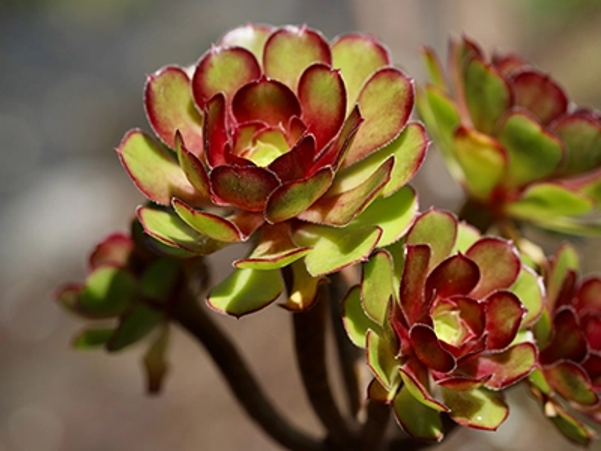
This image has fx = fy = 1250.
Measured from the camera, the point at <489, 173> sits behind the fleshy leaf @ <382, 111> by 3.0 inches.
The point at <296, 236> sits 13.1 inches from the camera.
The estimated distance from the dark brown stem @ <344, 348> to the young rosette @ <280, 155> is 3.0 inches.
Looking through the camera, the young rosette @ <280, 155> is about 13.2 inches away.
